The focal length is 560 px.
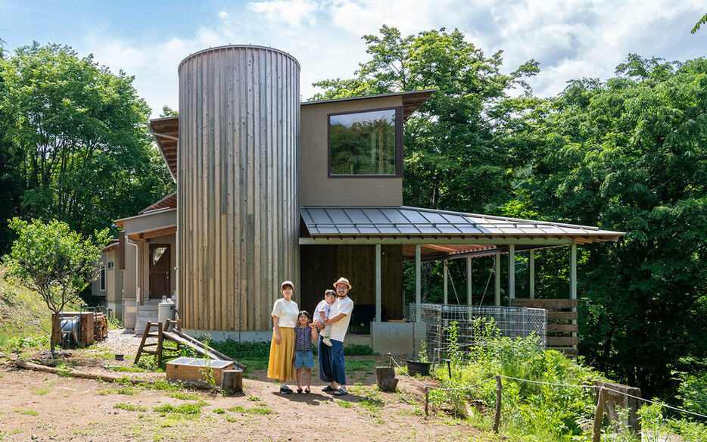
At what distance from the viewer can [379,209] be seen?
583 inches

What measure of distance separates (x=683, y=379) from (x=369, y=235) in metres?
10.8

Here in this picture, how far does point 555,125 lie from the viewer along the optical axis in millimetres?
22797

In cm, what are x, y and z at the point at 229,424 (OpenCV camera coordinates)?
(-137, 226, 615)

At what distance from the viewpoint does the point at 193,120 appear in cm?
1362

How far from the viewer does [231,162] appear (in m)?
13.3

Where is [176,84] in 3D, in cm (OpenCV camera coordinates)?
(-511, -395, 1606)

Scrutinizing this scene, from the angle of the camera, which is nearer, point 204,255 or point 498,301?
point 204,255

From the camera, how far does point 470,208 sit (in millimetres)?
24156

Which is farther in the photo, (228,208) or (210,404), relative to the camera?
(228,208)

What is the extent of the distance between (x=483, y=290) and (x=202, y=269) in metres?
14.2

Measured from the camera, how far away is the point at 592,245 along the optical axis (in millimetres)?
20844

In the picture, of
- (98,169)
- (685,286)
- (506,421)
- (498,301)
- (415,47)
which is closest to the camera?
(506,421)

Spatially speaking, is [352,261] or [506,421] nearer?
[506,421]

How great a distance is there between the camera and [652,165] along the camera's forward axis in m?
18.3

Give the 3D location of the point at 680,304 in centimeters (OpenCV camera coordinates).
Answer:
(1134, 290, 1928)

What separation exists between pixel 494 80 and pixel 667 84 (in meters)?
8.04

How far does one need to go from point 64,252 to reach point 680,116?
17796 millimetres

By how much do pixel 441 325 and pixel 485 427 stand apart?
4.59 metres

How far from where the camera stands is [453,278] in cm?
2534

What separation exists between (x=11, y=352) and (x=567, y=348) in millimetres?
11696

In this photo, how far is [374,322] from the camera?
13070 millimetres

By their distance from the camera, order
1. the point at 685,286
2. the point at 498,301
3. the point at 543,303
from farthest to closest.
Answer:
the point at 685,286
the point at 498,301
the point at 543,303
